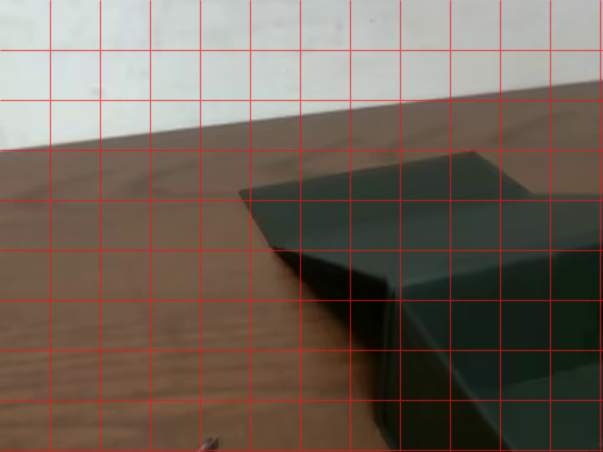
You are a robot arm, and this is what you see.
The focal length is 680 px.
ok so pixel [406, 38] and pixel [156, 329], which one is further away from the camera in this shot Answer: pixel [406, 38]
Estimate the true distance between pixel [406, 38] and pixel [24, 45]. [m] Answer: 0.330
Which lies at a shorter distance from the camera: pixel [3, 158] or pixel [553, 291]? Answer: pixel [553, 291]
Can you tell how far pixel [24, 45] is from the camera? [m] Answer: 0.535
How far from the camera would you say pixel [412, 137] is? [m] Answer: 0.592
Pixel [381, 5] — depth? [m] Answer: 0.602
